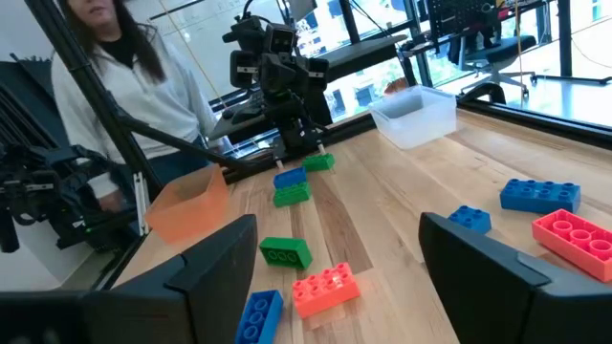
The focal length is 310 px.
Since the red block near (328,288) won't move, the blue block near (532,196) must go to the left in the image to meet it.
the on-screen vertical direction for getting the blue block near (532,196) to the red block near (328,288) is down
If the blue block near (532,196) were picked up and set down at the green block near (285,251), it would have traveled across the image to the left.
